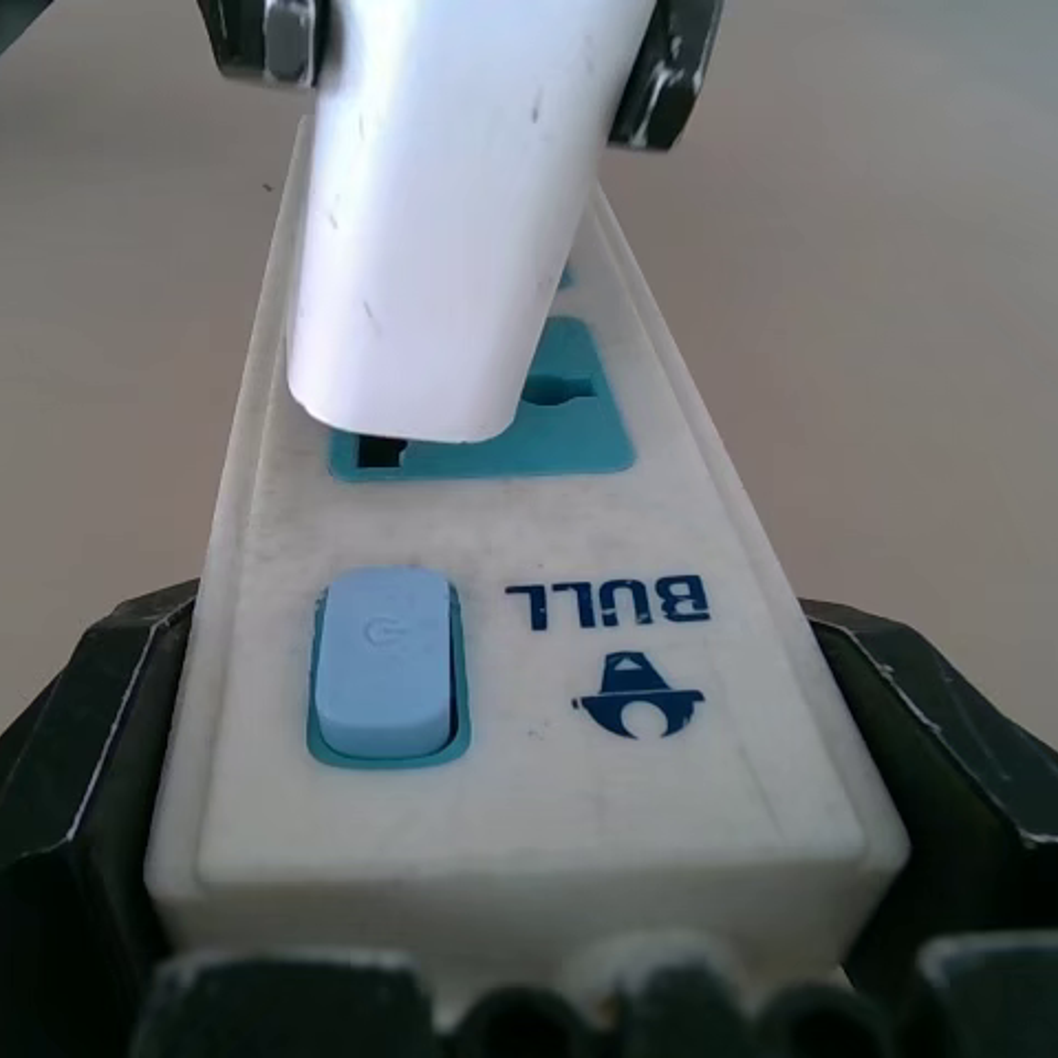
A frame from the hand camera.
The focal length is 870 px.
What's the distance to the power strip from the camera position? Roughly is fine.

7 cm.

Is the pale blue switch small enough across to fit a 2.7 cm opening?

Yes.

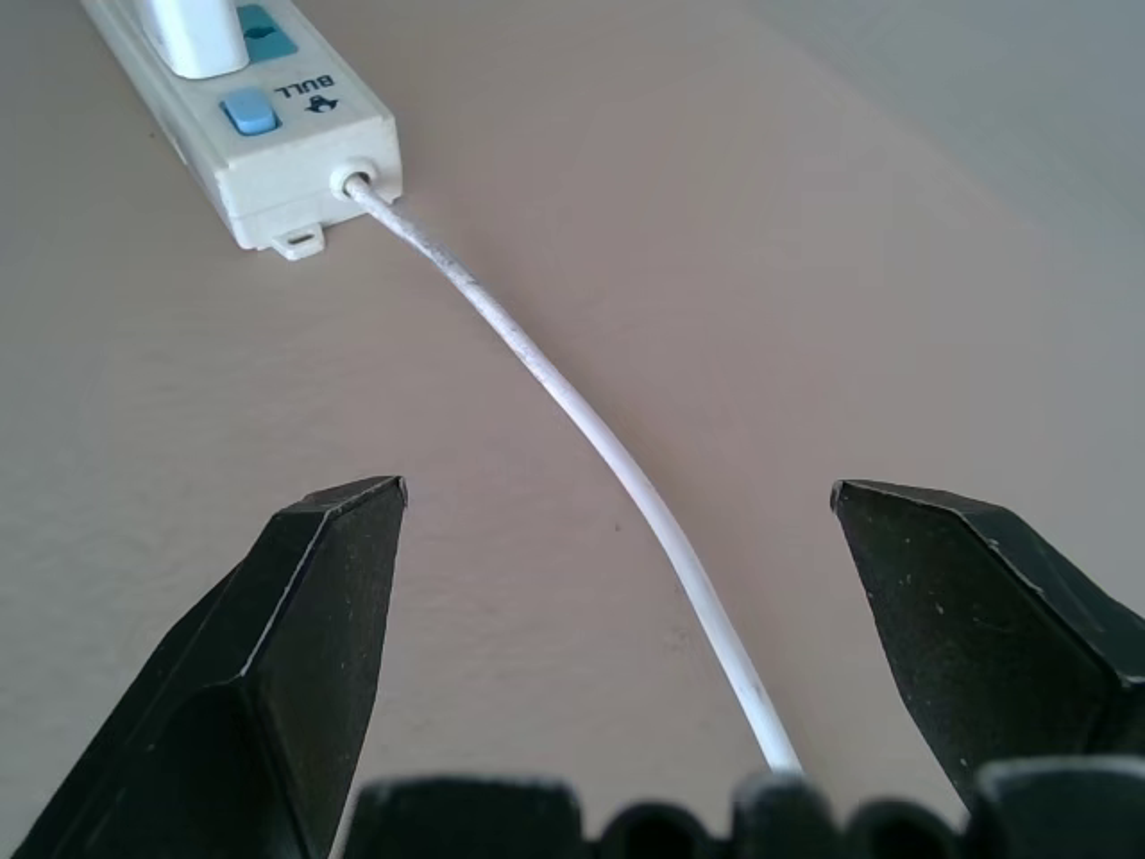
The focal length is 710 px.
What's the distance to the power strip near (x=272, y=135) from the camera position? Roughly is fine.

23 cm.

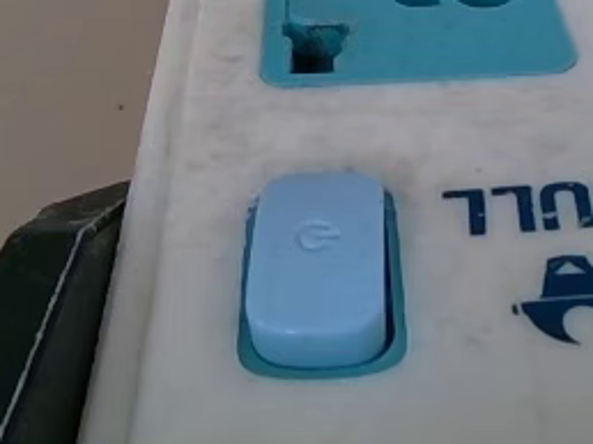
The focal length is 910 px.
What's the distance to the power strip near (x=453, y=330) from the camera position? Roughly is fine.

7 cm.

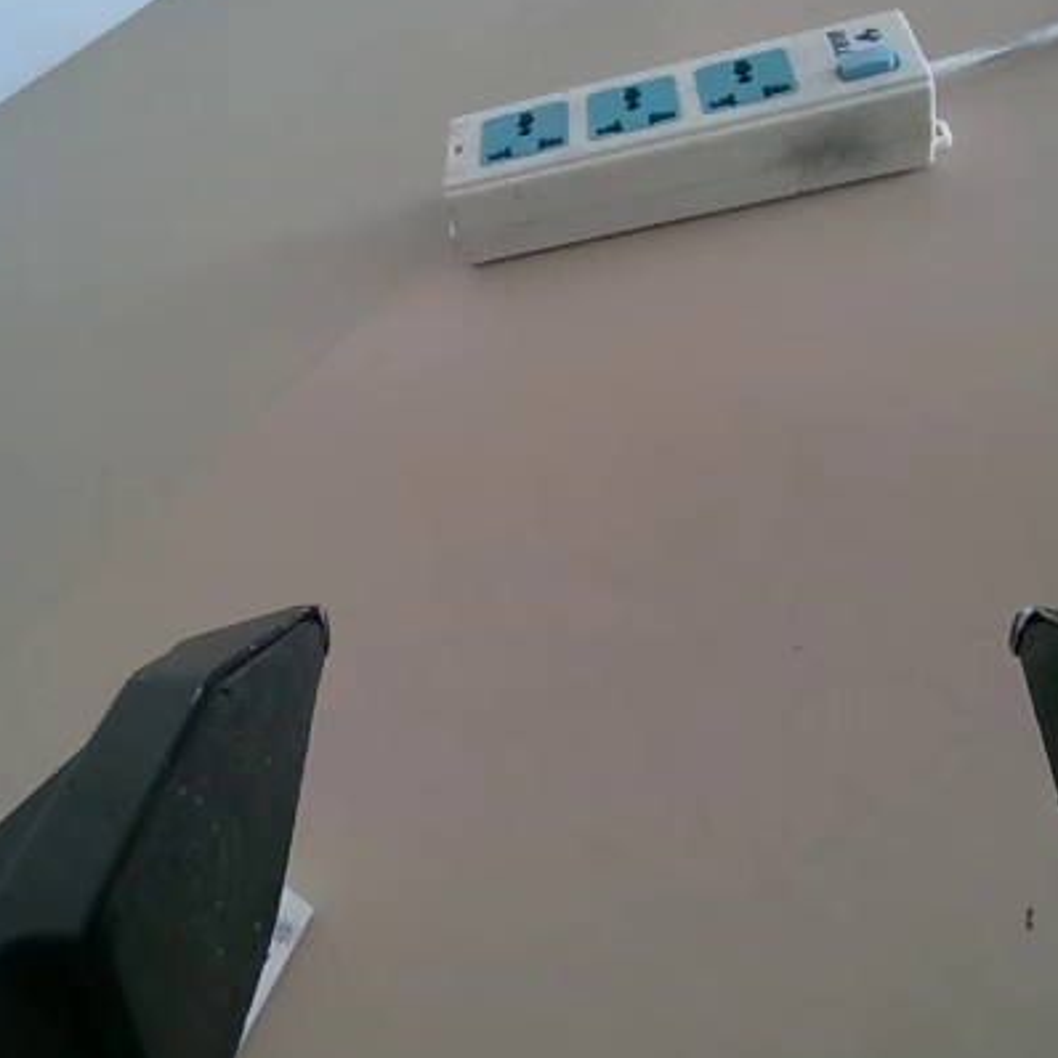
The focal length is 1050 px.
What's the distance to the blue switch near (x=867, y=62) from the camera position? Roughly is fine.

36 cm.

